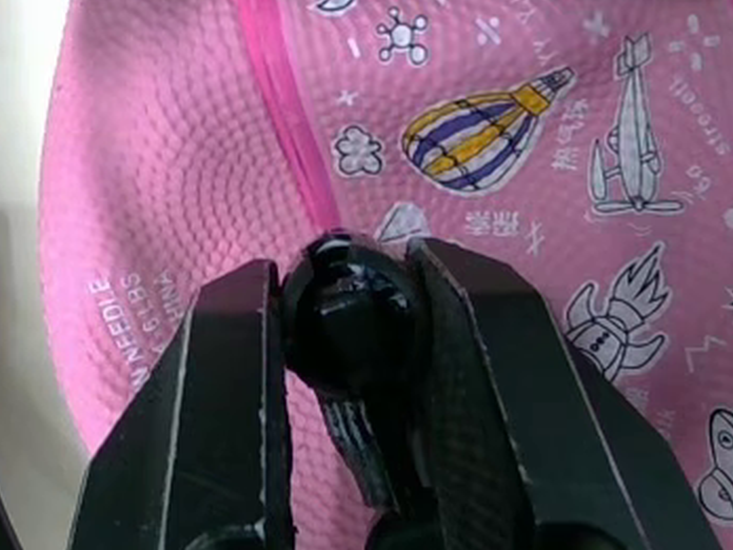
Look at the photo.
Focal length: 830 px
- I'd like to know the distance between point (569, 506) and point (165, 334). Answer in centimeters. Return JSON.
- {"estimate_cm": 6.6}
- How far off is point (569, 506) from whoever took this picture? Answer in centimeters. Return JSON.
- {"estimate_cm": 6.3}
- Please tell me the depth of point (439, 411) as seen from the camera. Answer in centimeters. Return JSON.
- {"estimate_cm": 8.8}
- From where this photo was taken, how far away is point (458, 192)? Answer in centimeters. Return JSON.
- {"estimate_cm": 11.9}
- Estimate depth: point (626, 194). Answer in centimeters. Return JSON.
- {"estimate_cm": 11.6}
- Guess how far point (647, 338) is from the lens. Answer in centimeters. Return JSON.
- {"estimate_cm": 11.5}
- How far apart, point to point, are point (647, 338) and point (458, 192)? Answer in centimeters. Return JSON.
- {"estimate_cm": 3.2}
